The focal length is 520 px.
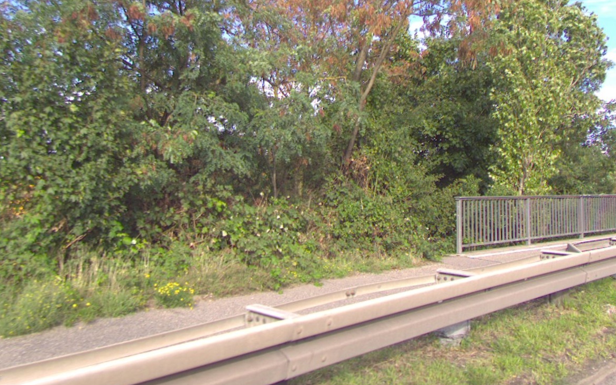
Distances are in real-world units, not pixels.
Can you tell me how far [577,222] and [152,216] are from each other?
10.1 metres

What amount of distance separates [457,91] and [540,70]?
5.11m

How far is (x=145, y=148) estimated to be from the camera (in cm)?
673

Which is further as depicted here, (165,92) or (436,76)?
(436,76)

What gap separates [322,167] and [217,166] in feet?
12.5

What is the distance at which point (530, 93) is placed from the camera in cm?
1204

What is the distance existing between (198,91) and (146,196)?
1.99m

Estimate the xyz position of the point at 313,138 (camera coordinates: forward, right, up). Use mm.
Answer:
(8684, 82, 856)

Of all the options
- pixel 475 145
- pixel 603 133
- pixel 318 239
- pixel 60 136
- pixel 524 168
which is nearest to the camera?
pixel 60 136

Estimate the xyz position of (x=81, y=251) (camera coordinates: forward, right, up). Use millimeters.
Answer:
(6062, -2694, -687)

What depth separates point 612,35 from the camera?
1291 cm

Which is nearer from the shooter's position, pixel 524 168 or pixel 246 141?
pixel 246 141

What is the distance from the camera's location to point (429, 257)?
31.8 feet

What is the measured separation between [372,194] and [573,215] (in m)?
5.17

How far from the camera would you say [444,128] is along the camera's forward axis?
15929 mm

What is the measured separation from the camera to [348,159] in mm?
9954

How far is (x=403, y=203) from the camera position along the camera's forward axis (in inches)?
427

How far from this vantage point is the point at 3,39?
6624mm

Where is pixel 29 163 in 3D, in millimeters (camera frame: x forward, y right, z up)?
(5525, -3059, 305)

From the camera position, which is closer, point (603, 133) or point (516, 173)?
point (516, 173)

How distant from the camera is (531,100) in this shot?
43.0 ft

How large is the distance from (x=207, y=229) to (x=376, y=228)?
355 cm

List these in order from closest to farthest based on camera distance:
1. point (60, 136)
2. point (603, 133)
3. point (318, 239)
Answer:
point (60, 136), point (318, 239), point (603, 133)
